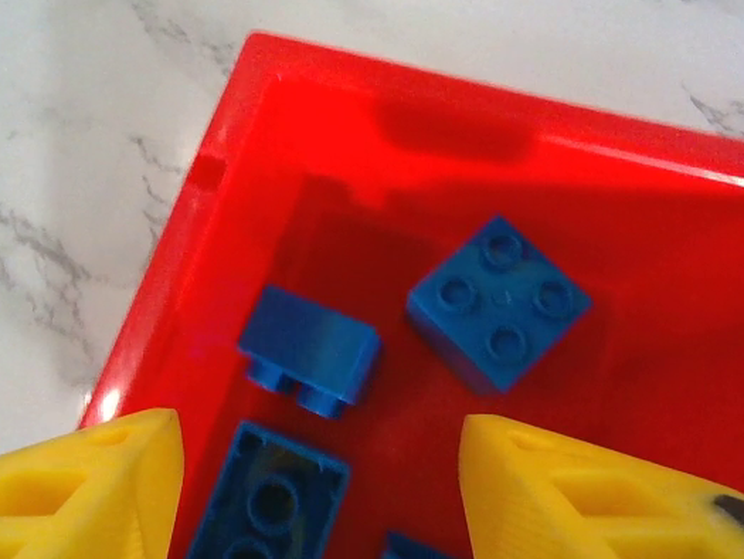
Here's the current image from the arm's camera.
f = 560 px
Question: If I poke the blue lego at <496, 305> on its right side, will it slide toward the centre of the photo?
Answer: yes

Question: Which of the blue lego at <496, 305> or the blue brick at <295, 341> would come nearer the other if slid leftward in the camera's view?
Answer: the blue lego

